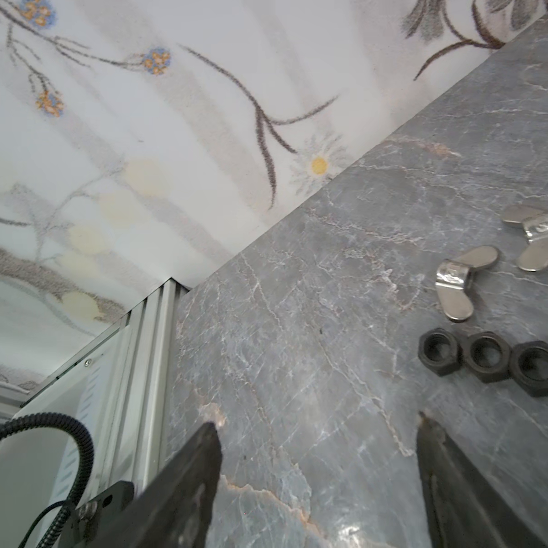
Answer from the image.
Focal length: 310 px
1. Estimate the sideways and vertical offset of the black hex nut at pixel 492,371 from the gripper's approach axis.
8.6cm right; 2.4cm down
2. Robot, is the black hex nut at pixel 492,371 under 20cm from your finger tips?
yes
